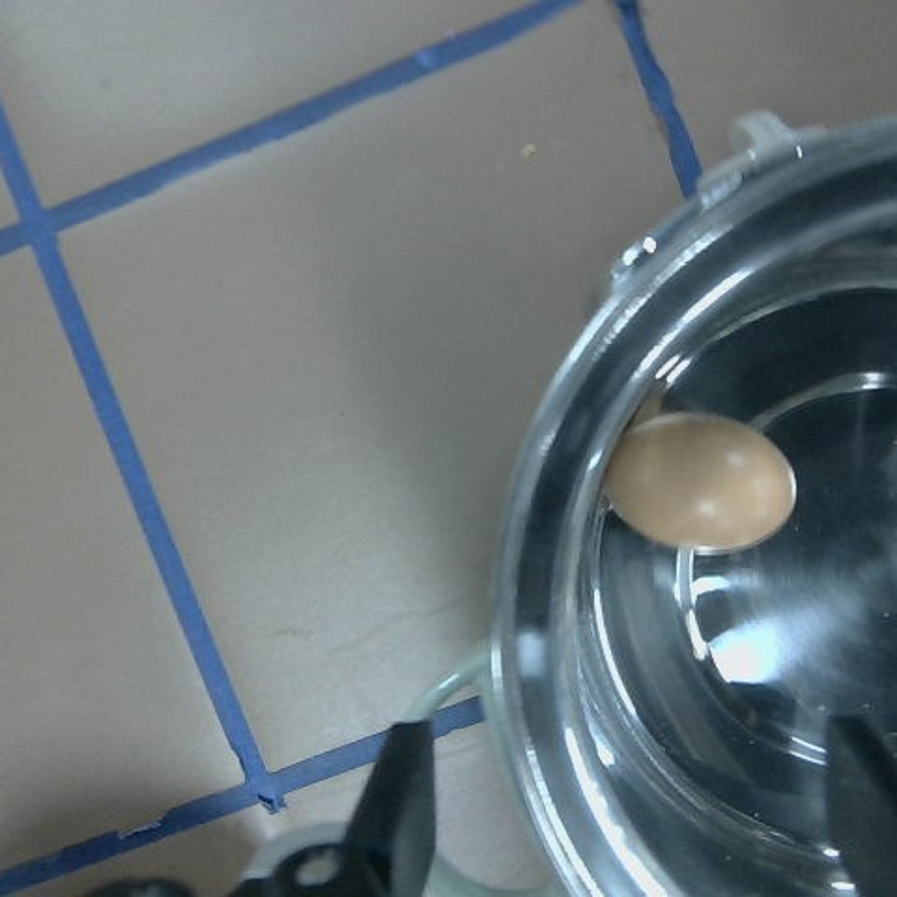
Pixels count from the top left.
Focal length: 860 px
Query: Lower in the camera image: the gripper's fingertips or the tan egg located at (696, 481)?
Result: the gripper's fingertips
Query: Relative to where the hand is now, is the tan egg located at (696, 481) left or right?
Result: right
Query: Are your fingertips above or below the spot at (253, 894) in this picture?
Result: above
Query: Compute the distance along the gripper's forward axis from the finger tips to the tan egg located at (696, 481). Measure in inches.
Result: 4.1 in
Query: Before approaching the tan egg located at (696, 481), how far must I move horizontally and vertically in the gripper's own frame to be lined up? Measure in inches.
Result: 1.1 in right, then 1.5 in up
